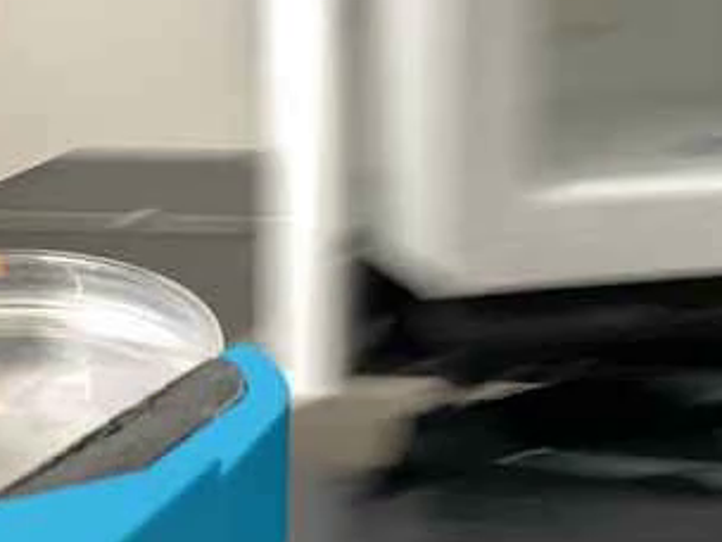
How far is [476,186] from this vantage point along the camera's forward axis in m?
0.37

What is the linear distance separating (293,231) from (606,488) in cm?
14.1

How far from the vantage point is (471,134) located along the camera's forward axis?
366 millimetres

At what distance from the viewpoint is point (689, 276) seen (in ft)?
1.35

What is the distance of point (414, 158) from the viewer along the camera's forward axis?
0.38 metres

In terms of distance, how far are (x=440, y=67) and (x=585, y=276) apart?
0.323 ft

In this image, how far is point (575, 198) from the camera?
0.39 metres

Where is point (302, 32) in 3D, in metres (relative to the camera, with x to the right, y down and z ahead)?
(-0.021, -0.086, 0.387)

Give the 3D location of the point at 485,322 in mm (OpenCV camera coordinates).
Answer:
(47, 19, 402)

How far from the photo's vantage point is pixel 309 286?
38.2cm

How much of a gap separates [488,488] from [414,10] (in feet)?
0.54

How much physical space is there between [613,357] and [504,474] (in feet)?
0.28

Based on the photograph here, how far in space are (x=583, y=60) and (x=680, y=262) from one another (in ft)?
0.90

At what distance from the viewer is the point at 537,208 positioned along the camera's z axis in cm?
38.2

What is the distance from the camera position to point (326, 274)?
388 millimetres

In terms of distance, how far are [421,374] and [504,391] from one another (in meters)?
0.03

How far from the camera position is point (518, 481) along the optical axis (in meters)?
0.37

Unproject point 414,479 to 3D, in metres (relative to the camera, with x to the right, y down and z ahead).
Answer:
(0.018, 0.072, 0.368)
